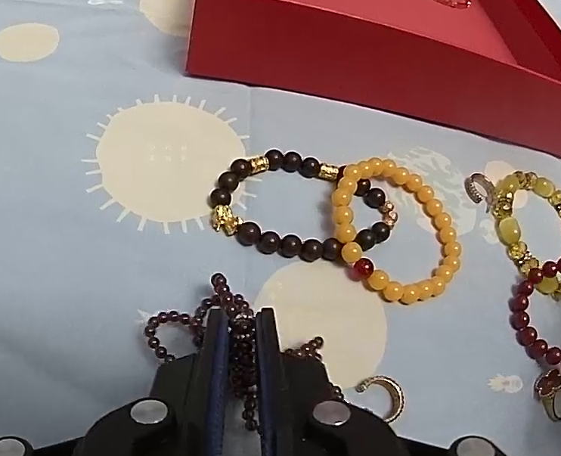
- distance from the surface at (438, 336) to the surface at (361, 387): 1.6 inches
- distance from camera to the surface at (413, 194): 8.1 inches
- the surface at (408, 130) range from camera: 9.0 inches
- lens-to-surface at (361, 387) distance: 5.9 inches
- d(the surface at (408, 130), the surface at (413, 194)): 1.6 inches
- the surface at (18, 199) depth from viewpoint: 5.9 inches
